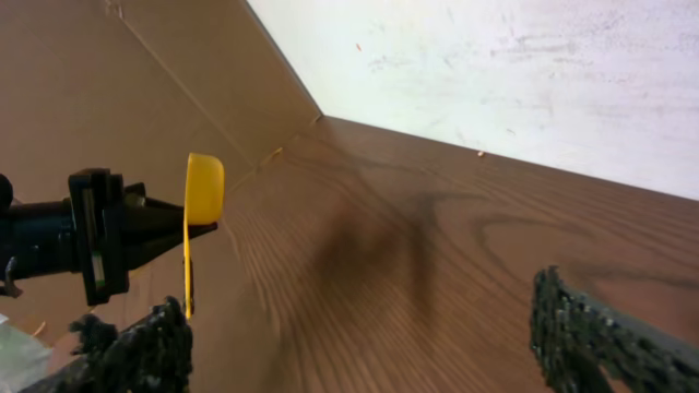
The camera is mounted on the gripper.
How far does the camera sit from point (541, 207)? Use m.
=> Looks like 0.356 meters.
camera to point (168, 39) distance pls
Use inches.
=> The depth is 28.3 inches.
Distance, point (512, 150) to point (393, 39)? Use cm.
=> Close to 20.5 centimeters.
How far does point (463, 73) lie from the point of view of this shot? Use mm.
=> 396 millimeters, roughly.
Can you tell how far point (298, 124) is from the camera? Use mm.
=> It's 898 millimeters away.
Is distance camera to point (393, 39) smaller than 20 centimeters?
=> No.
